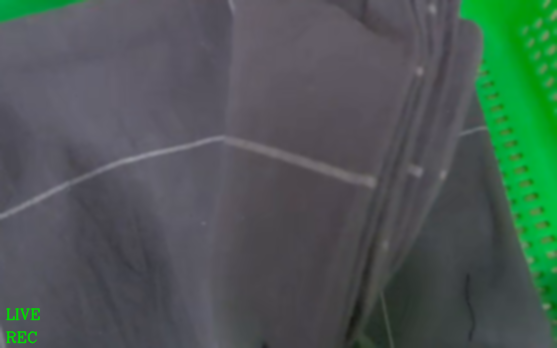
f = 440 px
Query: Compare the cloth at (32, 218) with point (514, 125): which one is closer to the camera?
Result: The cloth at (32, 218), I think.
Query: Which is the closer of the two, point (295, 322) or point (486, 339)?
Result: Point (295, 322) is closest.
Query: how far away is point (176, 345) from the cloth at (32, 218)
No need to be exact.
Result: About 6cm apart.
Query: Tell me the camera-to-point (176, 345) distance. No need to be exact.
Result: 16cm or so.
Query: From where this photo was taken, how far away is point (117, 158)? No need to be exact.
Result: I'd say 14cm.
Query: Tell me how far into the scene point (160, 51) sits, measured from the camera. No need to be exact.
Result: The depth is 14cm.
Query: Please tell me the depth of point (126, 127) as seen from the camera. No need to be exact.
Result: Estimated at 14cm.
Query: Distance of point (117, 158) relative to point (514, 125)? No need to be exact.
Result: roughly 20cm
